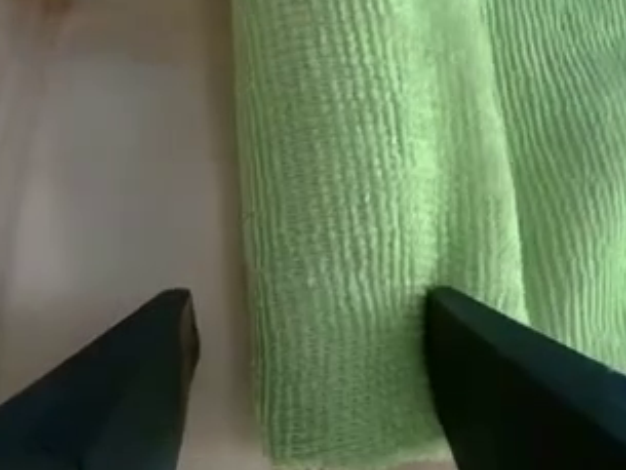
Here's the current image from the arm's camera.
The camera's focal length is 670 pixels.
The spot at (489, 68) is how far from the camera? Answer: Maybe 5.1in.
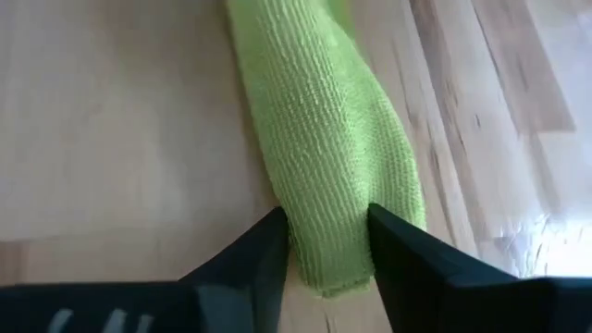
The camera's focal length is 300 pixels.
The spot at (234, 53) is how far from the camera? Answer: Maybe 4.7in.
